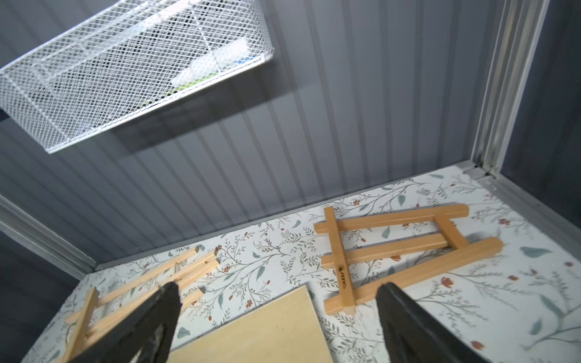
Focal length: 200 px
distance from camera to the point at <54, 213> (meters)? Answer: Around 0.563m.
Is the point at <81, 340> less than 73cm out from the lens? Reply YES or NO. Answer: YES
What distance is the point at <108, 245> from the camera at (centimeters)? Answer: I'd say 63.8cm.
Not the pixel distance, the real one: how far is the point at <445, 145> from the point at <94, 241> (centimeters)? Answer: Around 99.1cm, point to point.
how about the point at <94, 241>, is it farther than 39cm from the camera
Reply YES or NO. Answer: YES
